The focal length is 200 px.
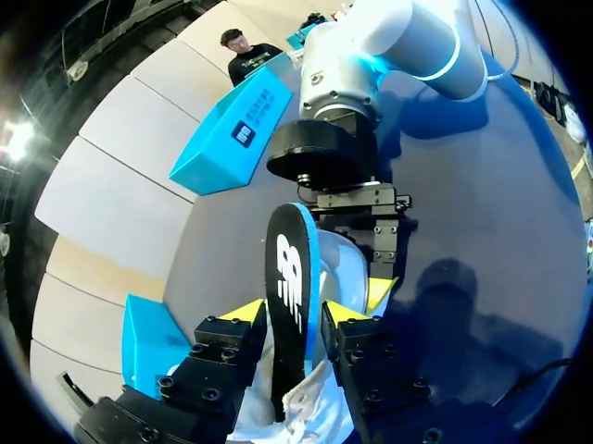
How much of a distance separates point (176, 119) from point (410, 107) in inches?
79.78

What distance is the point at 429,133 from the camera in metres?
0.212

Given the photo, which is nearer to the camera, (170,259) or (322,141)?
(322,141)

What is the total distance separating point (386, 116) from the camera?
0.891ft

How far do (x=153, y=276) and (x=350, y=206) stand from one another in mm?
1865

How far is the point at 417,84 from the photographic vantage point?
0.824ft

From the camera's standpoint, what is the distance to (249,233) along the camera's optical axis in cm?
36.3

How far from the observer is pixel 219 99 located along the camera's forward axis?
179.1 centimetres

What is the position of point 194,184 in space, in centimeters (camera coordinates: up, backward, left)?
(12.7, -52.5, 30.3)

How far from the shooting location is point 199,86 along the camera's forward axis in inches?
61.41

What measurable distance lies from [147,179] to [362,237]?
1832 mm

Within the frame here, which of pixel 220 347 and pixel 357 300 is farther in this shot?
pixel 357 300

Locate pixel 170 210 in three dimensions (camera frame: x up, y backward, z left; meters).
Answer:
(0.150, -1.547, 1.156)

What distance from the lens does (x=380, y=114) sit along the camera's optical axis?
0.578 ft

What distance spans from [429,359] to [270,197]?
35.6 centimetres

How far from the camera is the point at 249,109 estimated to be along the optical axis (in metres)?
0.420

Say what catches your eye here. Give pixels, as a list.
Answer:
- black insole (292,305)

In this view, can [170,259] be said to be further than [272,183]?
Yes
